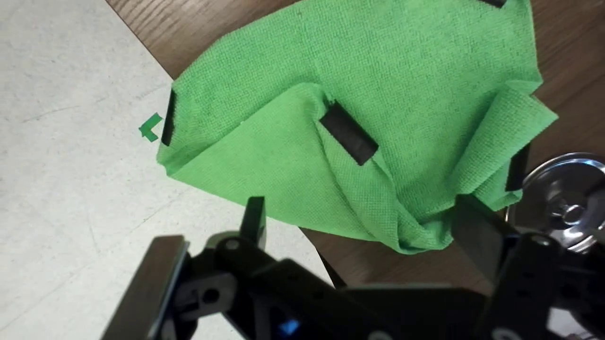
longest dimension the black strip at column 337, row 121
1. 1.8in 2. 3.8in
1. 1.8in
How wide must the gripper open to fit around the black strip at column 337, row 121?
0.7in.
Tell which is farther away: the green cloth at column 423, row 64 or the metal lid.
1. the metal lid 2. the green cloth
1. the metal lid
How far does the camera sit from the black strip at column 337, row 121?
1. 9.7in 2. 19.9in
1. 9.7in
